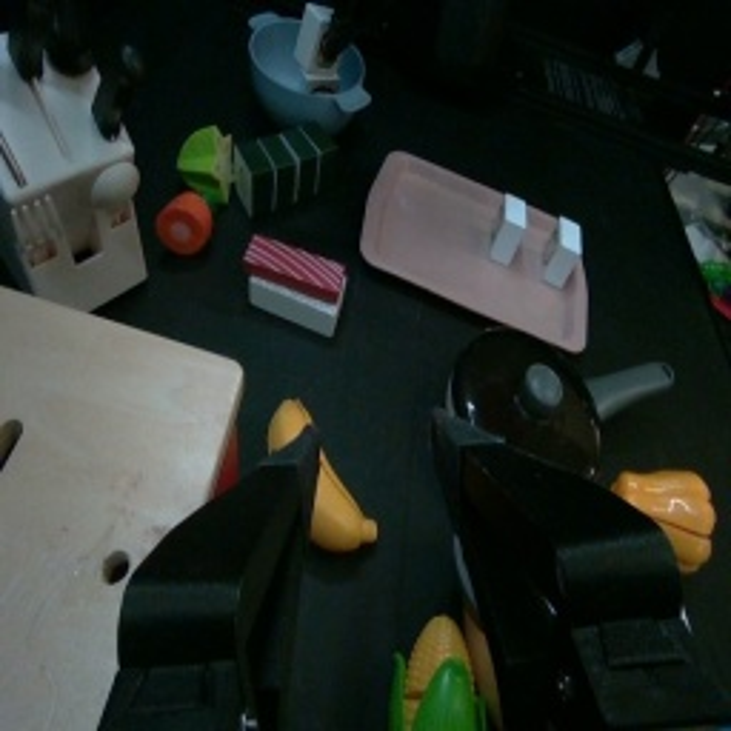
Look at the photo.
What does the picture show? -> A black gripper is over a dark surface with toy food and kitchen items, including a banana, corn, a pink tray, a lidded pan and a wooden board.
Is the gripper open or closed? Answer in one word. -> Open
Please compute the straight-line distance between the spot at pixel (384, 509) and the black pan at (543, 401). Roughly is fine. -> 13 centimeters
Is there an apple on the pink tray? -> No, there is no apple on the pink tray.
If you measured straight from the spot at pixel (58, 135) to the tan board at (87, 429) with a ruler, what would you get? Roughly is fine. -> 17 centimeters
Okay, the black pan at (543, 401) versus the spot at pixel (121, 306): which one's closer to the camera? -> The black pan at (543, 401)
